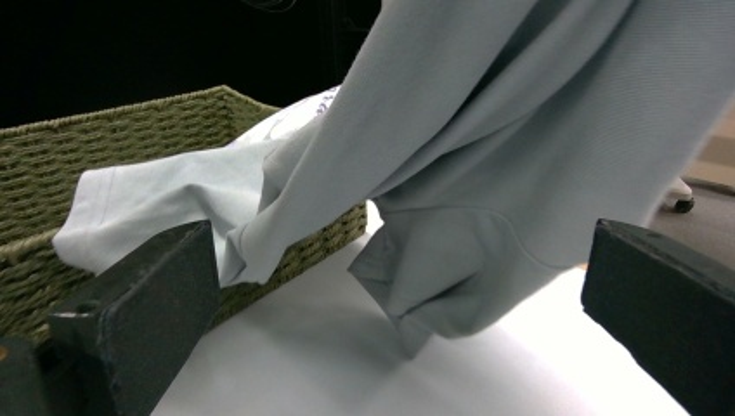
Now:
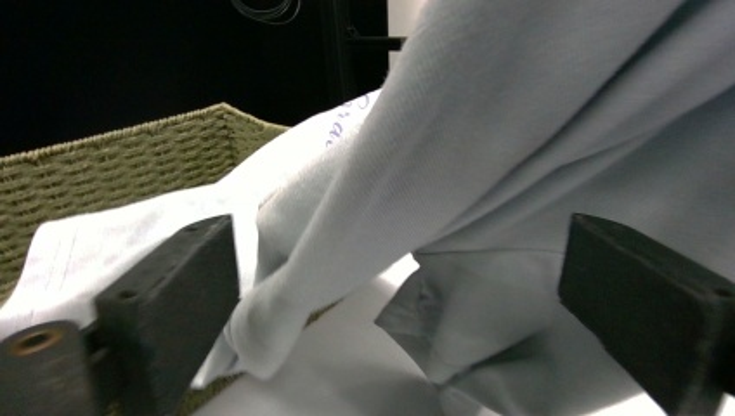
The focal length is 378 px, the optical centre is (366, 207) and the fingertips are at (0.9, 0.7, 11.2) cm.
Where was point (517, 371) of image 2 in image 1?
[455, 304]
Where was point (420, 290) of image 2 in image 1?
[384, 242]
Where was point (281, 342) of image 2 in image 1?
[274, 255]
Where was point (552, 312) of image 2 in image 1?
[482, 259]
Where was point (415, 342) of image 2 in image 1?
[379, 284]
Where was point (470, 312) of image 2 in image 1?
[420, 255]
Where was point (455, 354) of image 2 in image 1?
[409, 291]
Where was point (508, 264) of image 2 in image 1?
[447, 218]
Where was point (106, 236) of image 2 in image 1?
[136, 183]
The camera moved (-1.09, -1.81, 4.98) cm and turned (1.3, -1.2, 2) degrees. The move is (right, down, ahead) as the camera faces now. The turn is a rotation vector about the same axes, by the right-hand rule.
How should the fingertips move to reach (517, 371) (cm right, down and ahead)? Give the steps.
Match in image 1: (455, 304)
Lens distortion: small
Without the rotation = (455, 304) rotated by (-1.3, 1.2, -2) degrees = (467, 310)
Parallax in y = 310 - 371 = -61 px
Pixels from centre = 310 - 207 = 103 px
Depth = (focal length * move down - pixels from centre * move ahead) / parallax = (378 * (-1.81) - 103 * 4.98) / (-61) = (-684.18 - 512.94) / (-61) = -1197.12 / (-61) = 19.6 cm
Right of the camera = (x - centre x) * depth / focal length = (517 - 366) * 19.6 / 378 = 7.8 cm
Down from the camera = (y - centre y) * depth / focal length = (371 - 207) * 19.6 / 378 = 8.5 cm
Offset = (right, down, depth) - fingertips = (7.8, 8.5, 19.6) - (0.9, 0.7, 11.2) = (6.9, 7.8, 8.4) cm
Between the fingers? no
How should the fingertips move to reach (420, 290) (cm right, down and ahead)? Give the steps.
Match in image 1: (384, 242)
Lens distortion: small
Without the rotation = (384, 242) rotated by (-1.3, 1.2, -2) degrees = (393, 250)
Parallax in y = 250 - 290 = -40 px
Pixels from centre = 250 - 207 = 43 px
Depth = (focal length * move down - pixels from centre * move ahead) / parallax = (378 * (-1.81) - 43 * 4.98) / (-40) = (-684.18 - 214.14) / (-40) = -898.32 / (-40) = 22.5 cm
Right of the camera = (x - centre x) * depth / focal length = (420 - 366) * 22.5 / 378 = 3.2 cm
Down from the camera = (y - centre y) * depth / focal length = (290 - 207) * 22.5 / 378 = 4.9 cm
Offset = (right, down, depth) - fingertips = (3.2, 4.9, 22.5) - (0.9, 0.7, 11.2) = (2.3, 4.2, 11.3) cm
Between the fingers? no
